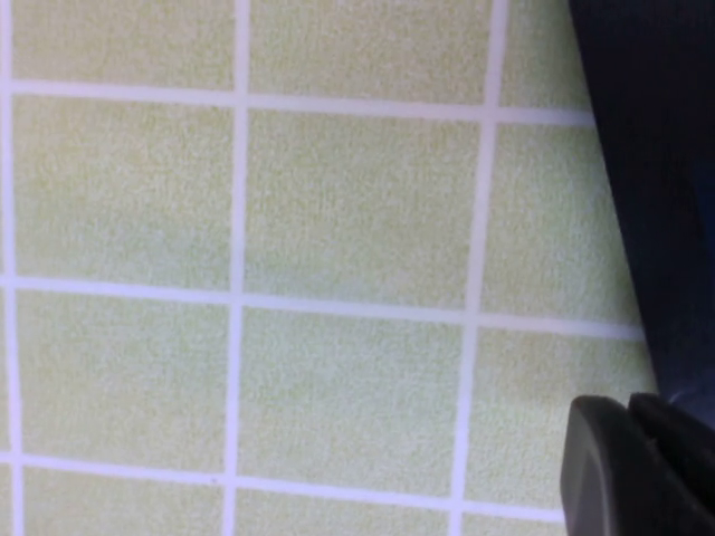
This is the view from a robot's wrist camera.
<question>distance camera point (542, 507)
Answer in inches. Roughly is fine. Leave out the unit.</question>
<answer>6</answer>
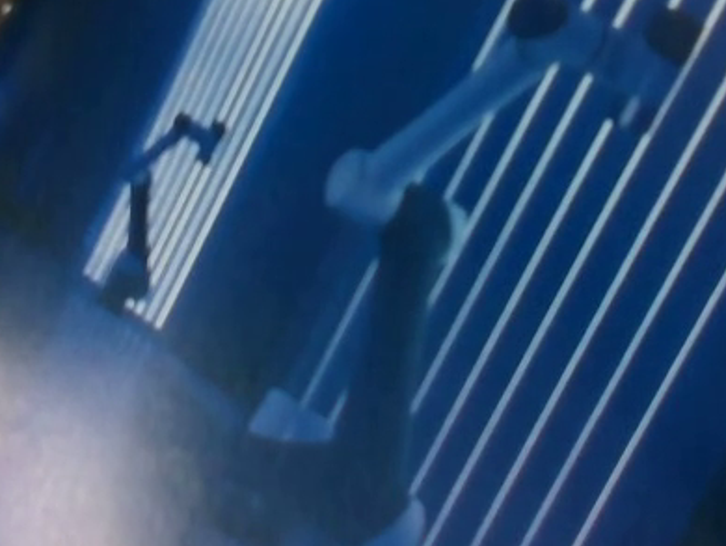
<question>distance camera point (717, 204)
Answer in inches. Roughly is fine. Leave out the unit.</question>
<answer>5</answer>
